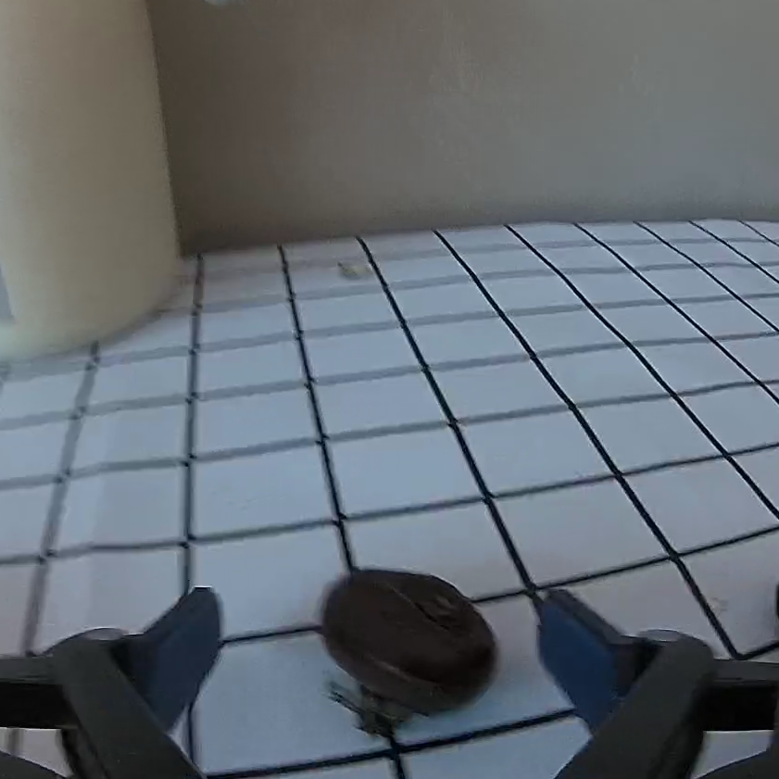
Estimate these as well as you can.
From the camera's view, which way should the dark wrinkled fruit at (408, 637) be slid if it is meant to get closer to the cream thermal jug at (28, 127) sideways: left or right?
left

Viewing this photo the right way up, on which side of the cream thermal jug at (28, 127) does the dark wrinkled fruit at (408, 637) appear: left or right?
right

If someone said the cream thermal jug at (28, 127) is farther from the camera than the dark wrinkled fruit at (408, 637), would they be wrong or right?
right

